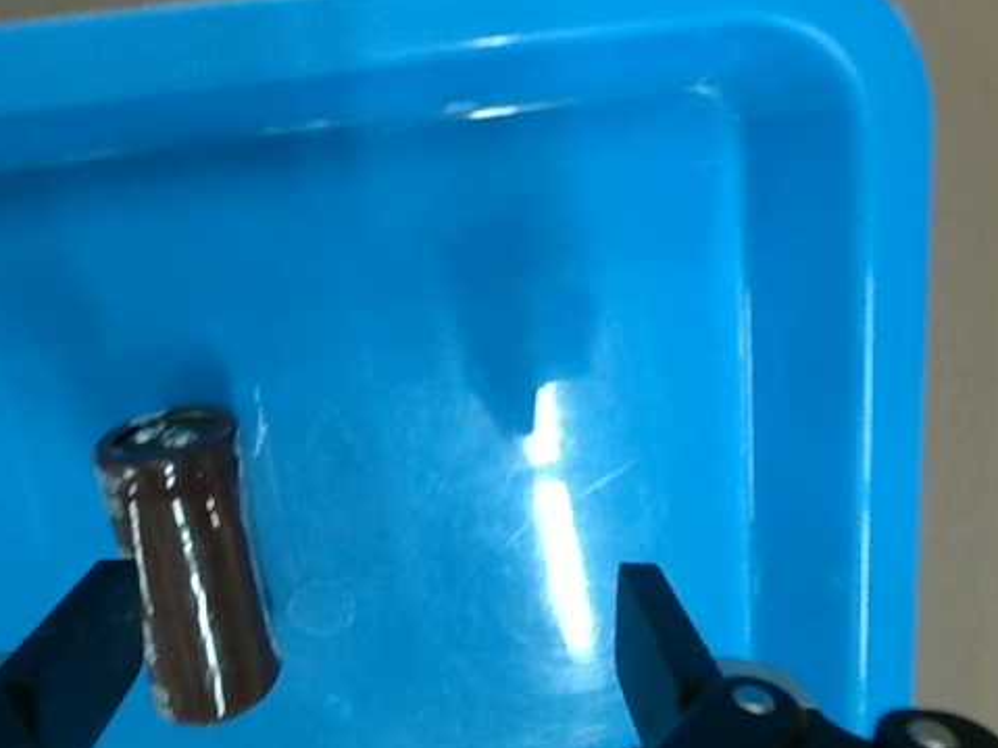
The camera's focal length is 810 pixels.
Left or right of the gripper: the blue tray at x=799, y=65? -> Right.
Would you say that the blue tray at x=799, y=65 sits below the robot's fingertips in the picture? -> No.
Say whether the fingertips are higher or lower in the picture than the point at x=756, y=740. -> Higher.
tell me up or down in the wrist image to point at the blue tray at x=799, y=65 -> Up.
